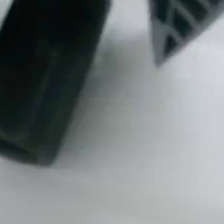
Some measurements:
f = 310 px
Quick check: how far is the spot at pixel 122,109 from the spot at pixel 102,128 in cm? No need to be exact. -> 1 cm
Quick check: how far is the spot at pixel 88,94 from the spot at pixel 174,11 in cm? No need to be exact. -> 5 cm
Estimate how far from the lens the spot at pixel 102,128 is. Report lengths in cm. No need to be exact. -> 13 cm
is the spot at pixel 88,94 closer than 28 cm to the camera -> yes
